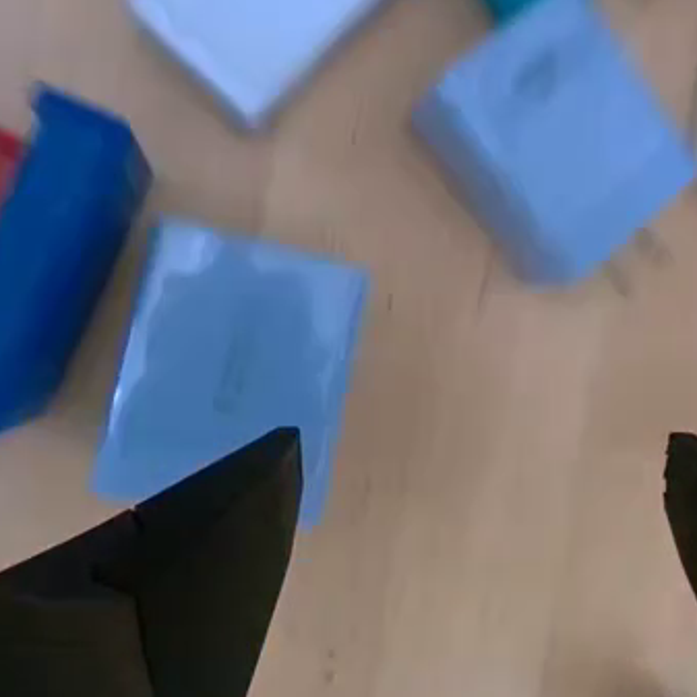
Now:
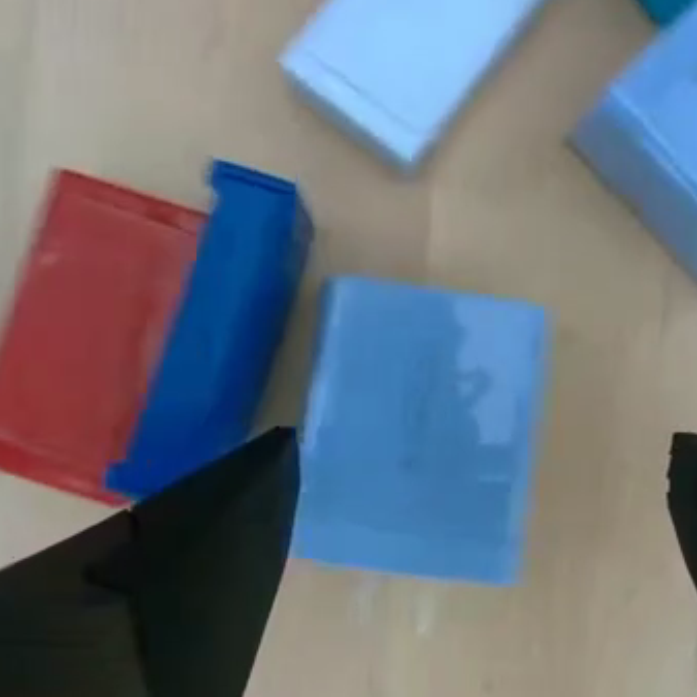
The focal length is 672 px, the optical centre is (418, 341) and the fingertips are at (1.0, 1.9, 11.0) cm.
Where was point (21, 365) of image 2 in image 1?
out of view
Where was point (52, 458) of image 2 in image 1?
out of view
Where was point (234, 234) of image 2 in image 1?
[58, 165]
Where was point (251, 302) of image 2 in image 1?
[74, 238]
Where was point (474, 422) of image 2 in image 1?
[293, 376]
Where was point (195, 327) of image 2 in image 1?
[4, 253]
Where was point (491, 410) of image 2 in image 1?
[310, 366]
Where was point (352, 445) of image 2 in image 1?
[170, 387]
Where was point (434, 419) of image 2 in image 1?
[255, 369]
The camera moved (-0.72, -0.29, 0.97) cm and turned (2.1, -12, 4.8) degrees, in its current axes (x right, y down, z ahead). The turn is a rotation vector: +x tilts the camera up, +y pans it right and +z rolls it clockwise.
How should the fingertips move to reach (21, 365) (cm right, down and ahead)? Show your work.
In image 1: out of view, so can't triangulate
Depth ≈ 13.1 cm
Right of the camera = (x - centre x) · depth / focal length = (21 - 418) · 13.1 / 672 = -7.7 cm
Down from the camera = (y - centre y) · depth / focal length = (365 - 341) · 13.1 / 672 = 0.5 cm
From the fingertips = (right, down, depth) - fingertips = (-7.7, 0.5, 13.1) - (1.0, 1.9, 11.0) = (-8.7, -1.4, 2.1) cm
Would closing now pinch that exact spot? no
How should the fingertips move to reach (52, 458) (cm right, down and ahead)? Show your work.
In image 1: out of view, so can't triangulate
Depth ≈ 12.9 cm
Right of the camera = (x - centre x) · depth / focal length = (52 - 418) · 12.9 / 672 = -7.0 cm
Down from the camera = (y - centre y) · depth / focal length = (458 - 341) · 12.9 / 672 = 2.2 cm
From the fingertips = (right, down, depth) - fingertips = (-7.0, 2.2, 12.9) - (1.0, 1.9, 11.0) = (-8.0, 0.3, 1.9) cm
Would closing now pinch that exact spot? no
